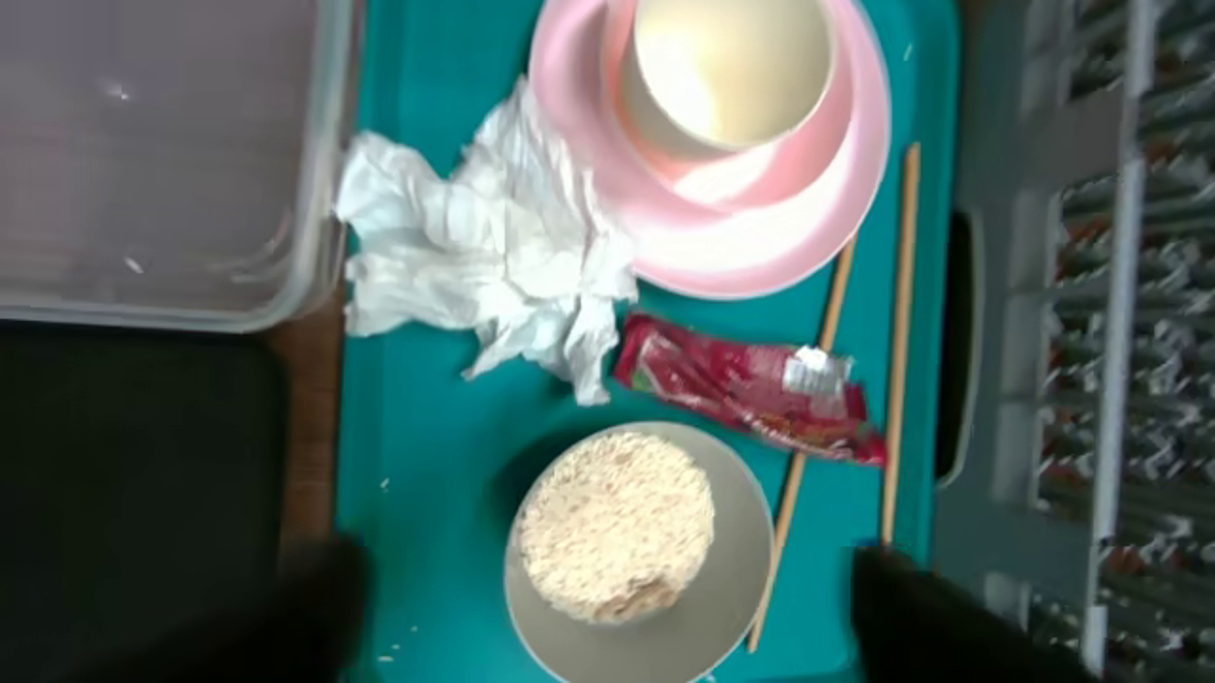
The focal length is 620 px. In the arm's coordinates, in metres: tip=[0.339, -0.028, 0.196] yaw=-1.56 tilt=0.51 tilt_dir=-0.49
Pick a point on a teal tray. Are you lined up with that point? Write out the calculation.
Teal tray: pixel (420, 477)
Spot straight below the gripper: (496, 407)
Gap right in the picture: about -0.034 m
Gap up in the picture: about -0.032 m
Picture right, in the arm's axes = (cos(yaw), sin(yaw)) = (cos(-1.56), sin(-1.56)) = (0.011, -1.000)
Picture up, in the arm's axes = (-sin(yaw), cos(yaw)) = (1.000, 0.011)
Move = gap right * picture right + gap up * picture up = -0.034 * (0.011, -1.000) + (-0.032) * (1.000, 0.011) = (-0.032, 0.034) m
Goal = tip + move = (0.339, -0.028) + (-0.032, 0.034) = (0.307, 0.006) m
Distance to move = sqrt((-0.032)^2 + 0.034^2) = 0.047 m
Lined up (within 0.02 m)? 0.047 >= 0.02, so no
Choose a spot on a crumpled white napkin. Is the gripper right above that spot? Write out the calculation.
Crumpled white napkin: pixel (485, 236)
Spot straight below the gripper: (496, 407)
Gap right in the picture: about -0.008 m
Gap up in the picture: about 0.073 m
Picture right, in the arm's axes = (cos(yaw), sin(yaw)) = (cos(-1.56), sin(-1.56)) = (0.011, -1.000)
Picture up, in the arm's axes = (-sin(yaw), cos(yaw)) = (1.000, 0.011)
Move = gap right * picture right + gap up * picture up = -0.008 * (0.011, -1.000) + 0.073 * (1.000, 0.011) = (0.073, 0.009) m
Goal = tip + move = (0.339, -0.028) + (0.073, 0.009) = (0.412, -0.019) m
Distance to move = sqrt(0.073^2 + 0.009^2) = 0.074 m
Lined up (within 0.02 m)? 0.074 >= 0.02, so no
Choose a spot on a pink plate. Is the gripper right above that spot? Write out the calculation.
Pink plate: pixel (798, 236)
Spot straight below the gripper: (496, 407)
Gap right in the picture: about 0.152 m
Gap up in the picture: about 0.085 m
Picture right, in the arm's axes = (cos(yaw), sin(yaw)) = (cos(-1.56), sin(-1.56)) = (0.011, -1.000)
Picture up, in the arm's axes = (-sin(yaw), cos(yaw)) = (1.000, 0.011)
Move = gap right * picture right + gap up * picture up = 0.152 * (0.011, -1.000) + 0.085 * (1.000, 0.011) = (0.087, -0.151) m
Goal = tip + move = (0.339, -0.028) + (0.087, -0.151) = (0.426, -0.179) m
Distance to move = sqrt(0.087^2 + (-0.151)^2) = 0.174 m
Lined up (within 0.02 m)? 0.174 >= 0.02, so no
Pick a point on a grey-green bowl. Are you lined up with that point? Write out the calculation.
Grey-green bowl: pixel (741, 572)
Spot straight below the gripper: (496, 407)
Gap right in the picture: about 0.114 m
Gap up in the picture: about -0.079 m
Picture right, in the arm's axes = (cos(yaw), sin(yaw)) = (cos(-1.56), sin(-1.56)) = (0.011, -1.000)
Picture up, in the arm's axes = (-sin(yaw), cos(yaw)) = (1.000, 0.011)
Move = gap right * picture right + gap up * picture up = 0.114 * (0.011, -1.000) + (-0.079) * (1.000, 0.011) = (-0.078, -0.115) m
Goal = tip + move = (0.339, -0.028) + (-0.078, -0.115) = (0.261, -0.143) m
Distance to move = sqrt((-0.078)^2 + (-0.115)^2) = 0.139 m
Lined up (within 0.02 m)? 0.139 >= 0.02, so no
